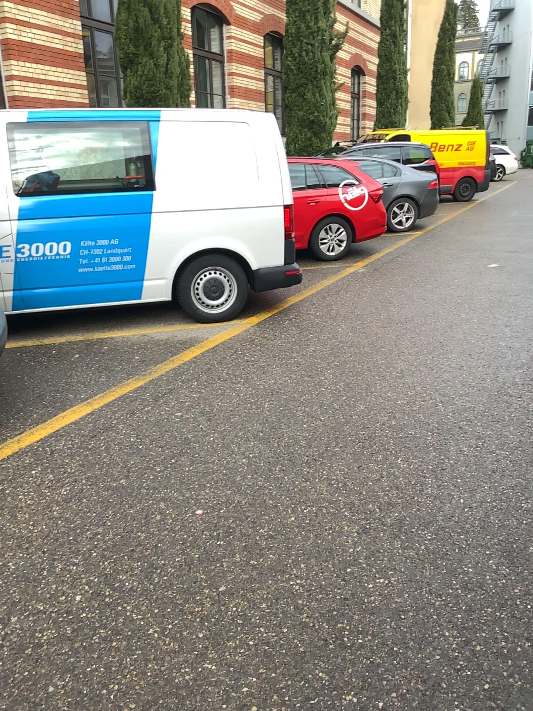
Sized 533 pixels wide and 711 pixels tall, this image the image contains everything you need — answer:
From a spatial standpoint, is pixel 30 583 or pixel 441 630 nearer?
pixel 441 630

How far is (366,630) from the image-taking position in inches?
77.7

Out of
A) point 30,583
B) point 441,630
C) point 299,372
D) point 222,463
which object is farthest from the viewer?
point 299,372

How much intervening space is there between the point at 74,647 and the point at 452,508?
164 cm

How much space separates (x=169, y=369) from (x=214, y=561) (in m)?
2.23

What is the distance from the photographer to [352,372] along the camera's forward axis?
4.26 m

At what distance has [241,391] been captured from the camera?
395 cm

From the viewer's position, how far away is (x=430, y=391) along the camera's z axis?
12.8 feet

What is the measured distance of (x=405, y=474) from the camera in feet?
9.56

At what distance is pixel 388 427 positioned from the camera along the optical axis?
3412 mm

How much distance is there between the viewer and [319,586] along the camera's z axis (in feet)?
7.14

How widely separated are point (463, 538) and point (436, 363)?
2074 mm

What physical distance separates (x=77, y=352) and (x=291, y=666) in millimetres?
3447

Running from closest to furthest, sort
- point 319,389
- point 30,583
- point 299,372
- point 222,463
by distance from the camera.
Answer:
point 30,583 < point 222,463 < point 319,389 < point 299,372

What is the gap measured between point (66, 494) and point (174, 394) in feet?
4.06

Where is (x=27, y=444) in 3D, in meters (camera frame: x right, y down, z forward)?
(-1.32, 0.54, 3.29)

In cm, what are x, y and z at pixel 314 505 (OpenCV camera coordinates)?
(22, 71, 268)

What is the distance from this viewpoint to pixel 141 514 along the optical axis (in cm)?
264

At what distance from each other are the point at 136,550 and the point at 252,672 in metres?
0.77

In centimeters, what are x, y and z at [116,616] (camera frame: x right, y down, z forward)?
(-52, 93, 205)

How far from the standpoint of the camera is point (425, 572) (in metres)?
2.24

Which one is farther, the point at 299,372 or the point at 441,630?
the point at 299,372
